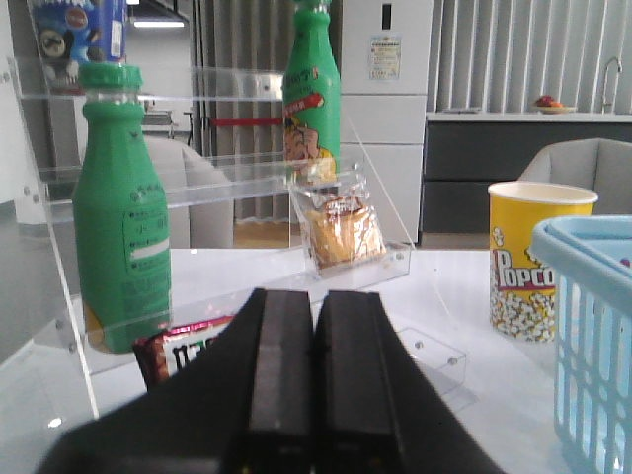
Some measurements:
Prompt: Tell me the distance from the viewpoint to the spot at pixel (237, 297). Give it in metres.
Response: 0.415 metres

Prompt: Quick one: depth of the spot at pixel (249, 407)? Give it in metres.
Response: 0.074 metres

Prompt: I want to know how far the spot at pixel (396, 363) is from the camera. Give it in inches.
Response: 3.4 inches

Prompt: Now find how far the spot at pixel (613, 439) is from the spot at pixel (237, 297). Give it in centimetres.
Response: 29.4 centimetres

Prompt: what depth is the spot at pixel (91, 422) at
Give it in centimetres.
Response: 6.7 centimetres

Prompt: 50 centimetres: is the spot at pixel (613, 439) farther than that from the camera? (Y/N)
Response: N

